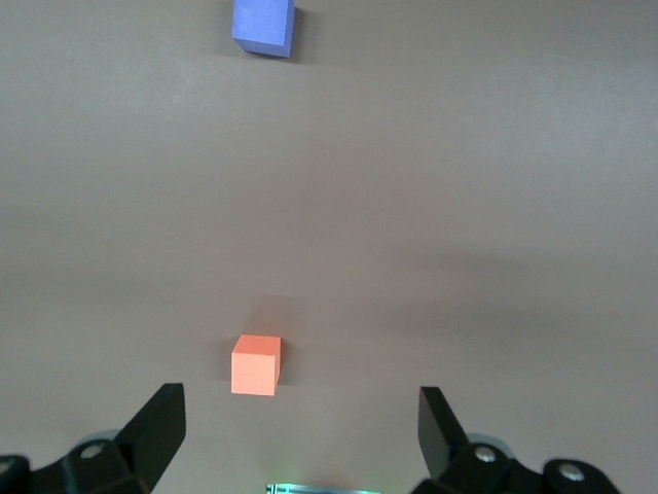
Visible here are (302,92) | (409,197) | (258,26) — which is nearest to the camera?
(258,26)

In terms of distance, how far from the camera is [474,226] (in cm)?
56.1

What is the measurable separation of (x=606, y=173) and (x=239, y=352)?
565 mm

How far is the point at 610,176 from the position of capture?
0.545 m

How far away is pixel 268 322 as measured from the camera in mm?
597

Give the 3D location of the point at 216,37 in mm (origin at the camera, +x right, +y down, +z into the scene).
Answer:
(-146, -268, 501)

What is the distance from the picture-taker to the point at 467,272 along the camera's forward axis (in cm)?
57.8

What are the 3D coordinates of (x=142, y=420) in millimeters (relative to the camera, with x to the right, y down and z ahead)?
(-57, 52, 120)

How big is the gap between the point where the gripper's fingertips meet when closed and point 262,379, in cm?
42.3

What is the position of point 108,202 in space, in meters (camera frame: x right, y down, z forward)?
(-0.312, -0.065, 0.552)

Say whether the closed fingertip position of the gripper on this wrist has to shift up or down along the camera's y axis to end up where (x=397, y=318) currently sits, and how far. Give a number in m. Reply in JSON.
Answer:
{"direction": "down", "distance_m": 0.045}

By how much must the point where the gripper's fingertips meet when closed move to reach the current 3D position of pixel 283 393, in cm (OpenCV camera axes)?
(-6.6, 16.9, 46.3)

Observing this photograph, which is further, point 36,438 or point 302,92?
point 36,438

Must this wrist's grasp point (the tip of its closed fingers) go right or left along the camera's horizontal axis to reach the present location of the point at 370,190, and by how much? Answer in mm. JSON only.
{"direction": "right", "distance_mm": 64}

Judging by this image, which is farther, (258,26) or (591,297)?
(591,297)

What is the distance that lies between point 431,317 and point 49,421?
633mm

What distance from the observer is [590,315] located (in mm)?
595

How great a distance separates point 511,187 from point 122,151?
53.4 cm

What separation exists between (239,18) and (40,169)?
347 mm

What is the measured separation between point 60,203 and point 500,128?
2.013 feet

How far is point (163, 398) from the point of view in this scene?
13.5 centimetres

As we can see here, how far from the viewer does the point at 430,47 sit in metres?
0.505

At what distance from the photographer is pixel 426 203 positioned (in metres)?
0.553

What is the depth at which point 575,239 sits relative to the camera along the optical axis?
0.566 m

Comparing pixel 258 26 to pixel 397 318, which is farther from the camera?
pixel 397 318

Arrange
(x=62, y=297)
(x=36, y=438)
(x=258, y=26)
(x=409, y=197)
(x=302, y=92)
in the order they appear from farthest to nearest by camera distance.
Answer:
(x=36, y=438), (x=62, y=297), (x=409, y=197), (x=302, y=92), (x=258, y=26)

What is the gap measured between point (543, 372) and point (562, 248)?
199 millimetres
